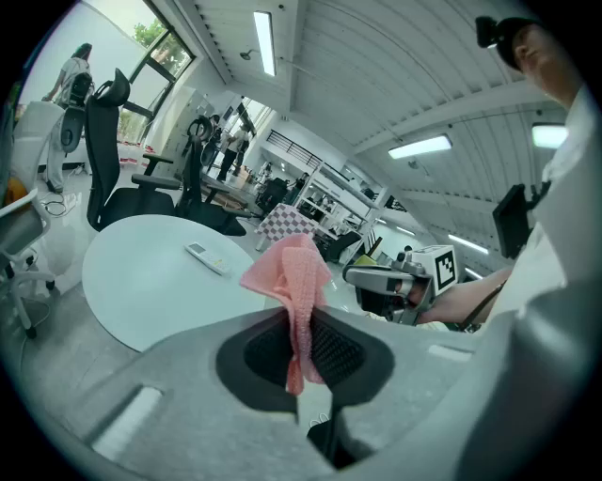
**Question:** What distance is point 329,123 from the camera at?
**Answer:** around 110.6 in

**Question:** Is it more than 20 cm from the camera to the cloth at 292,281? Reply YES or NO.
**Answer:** NO

